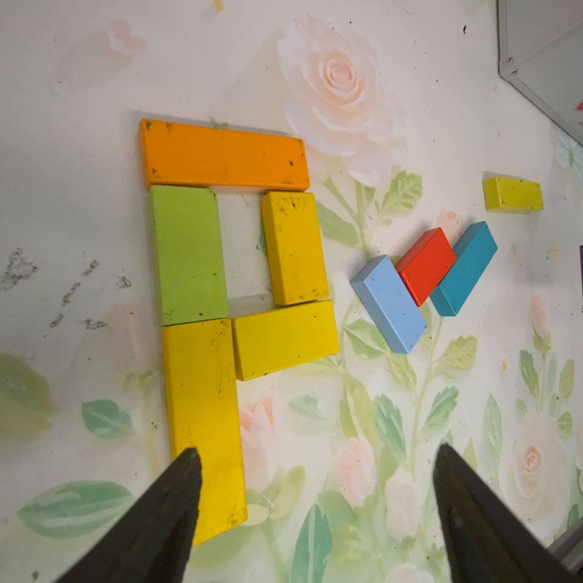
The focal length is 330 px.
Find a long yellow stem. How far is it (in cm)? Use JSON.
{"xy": [204, 418], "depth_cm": 14.9}
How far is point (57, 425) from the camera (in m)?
0.13
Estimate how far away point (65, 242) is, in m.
0.14
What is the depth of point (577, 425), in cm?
37.9
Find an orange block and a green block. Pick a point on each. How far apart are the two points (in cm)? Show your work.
Orange block: pixel (223, 155), depth ≈ 16.8 cm
Green block: pixel (186, 255), depth ≈ 15.3 cm
Offset across the image ≈ 5.1 cm
Depth offset = 16.8 - 15.3 = 1.5 cm
Straight-line distance = √(offset across the image² + depth offset²) = √(5.1² + 1.5²) = 5.3 cm
